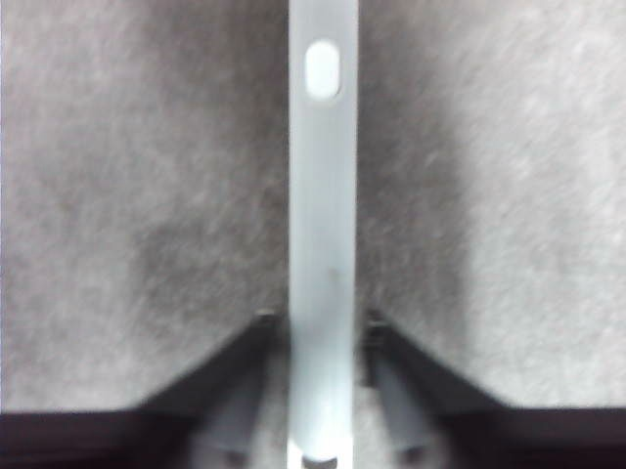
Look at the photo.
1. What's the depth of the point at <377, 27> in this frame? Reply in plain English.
The estimated depth of the point at <377, 27> from the camera is 0.142 meters.
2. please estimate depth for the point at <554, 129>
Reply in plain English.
The point at <554, 129> appears at a camera distance of 0.148 meters.
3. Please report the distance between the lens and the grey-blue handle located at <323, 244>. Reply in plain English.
The grey-blue handle located at <323, 244> lies at roughly 0.120 meters from the camera.
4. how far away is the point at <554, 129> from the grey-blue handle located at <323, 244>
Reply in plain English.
The segment joining the grey-blue handle located at <323, 244> and the point at <554, 129> has a length of 0.090 meters.
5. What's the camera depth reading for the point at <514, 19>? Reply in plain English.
The z-distance from the camera to the point at <514, 19> is 0.148 meters.
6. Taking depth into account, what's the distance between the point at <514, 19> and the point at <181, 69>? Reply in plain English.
Taking depth into account, the point at <514, 19> and the point at <181, 69> are 0.109 meters apart.
